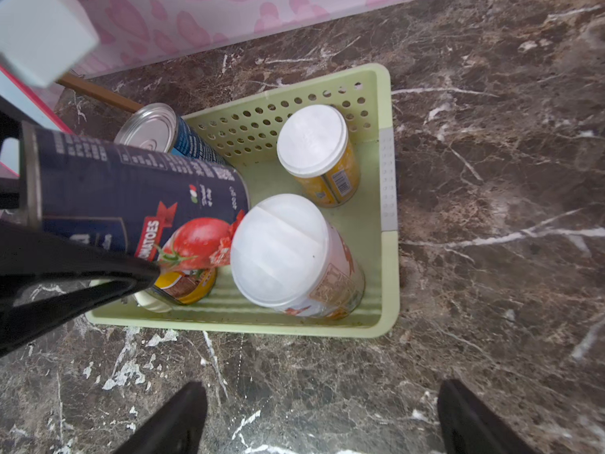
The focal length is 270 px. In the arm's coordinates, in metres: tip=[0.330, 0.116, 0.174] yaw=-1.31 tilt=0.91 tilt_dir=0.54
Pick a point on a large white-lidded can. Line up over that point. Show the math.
Large white-lidded can: at (298, 273)
Going straight down, the gripper lands at: (380, 378)
Offset right in the picture ≈ -0.025 m
Offset up in the picture ≈ 0.054 m
Picture right, in the arm's axes = (cos(yaw), sin(yaw)) = (cos(-1.31), sin(-1.31)) = (0.258, -0.966)
Picture up, in the arm's axes = (-sin(yaw), cos(yaw)) = (0.966, 0.258)
Move = offset right * picture right + offset up * picture up = -0.025 * (0.258, -0.966) + 0.054 * (0.966, 0.258) = (0.046, 0.038) m
New position = tip + move = (0.330, 0.116) + (0.046, 0.038) = (0.376, 0.154) m
Length of the move = sqrt(0.046^2 + 0.038^2) = 0.060 m
Already lined up (within 0.02 m)? 0.060 >= 0.02, so no
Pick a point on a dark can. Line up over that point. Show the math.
Dark can: at (155, 205)
Going straight down, the gripper lands at: (380, 378)
Offset right in the picture ≈ -0.092 m
Offset up in the picture ≈ 0.083 m
Picture right, in the arm's axes = (cos(yaw), sin(yaw)) = (cos(-1.31), sin(-1.31)) = (0.258, -0.966)
Picture up, in the arm's axes = (-sin(yaw), cos(yaw)) = (0.966, 0.258)
Move = offset right * picture right + offset up * picture up = -0.092 * (0.258, -0.966) + 0.083 * (0.966, 0.258) = (0.056, 0.110) m
New position = tip + move = (0.330, 0.116) + (0.056, 0.110) = (0.386, 0.226) m
Length of the move = sqrt(0.056^2 + 0.110^2) = 0.123 m
Already lined up (within 0.02 m)? 0.123 >= 0.02, so no
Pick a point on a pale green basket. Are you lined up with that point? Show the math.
Pale green basket: at (239, 126)
Going straight down, the gripper lands at: (380, 378)
Offset right in the picture ≈ -0.128 m
Offset up in the picture ≈ 0.238 m
Picture right, in the arm's axes = (cos(yaw), sin(yaw)) = (cos(-1.31), sin(-1.31)) = (0.258, -0.966)
Picture up, in the arm's axes = (-sin(yaw), cos(yaw)) = (0.966, 0.258)
Move = offset right * picture right + offset up * picture up = -0.128 * (0.258, -0.966) + 0.238 * (0.966, 0.258) = (0.197, 0.185) m
New position = tip + move = (0.330, 0.116) + (0.197, 0.185) = (0.527, 0.301) m
Length of the move = sqrt(0.197^2 + 0.185^2) = 0.270 m
Lined up (within 0.02 m)? 0.270 >= 0.02, so no
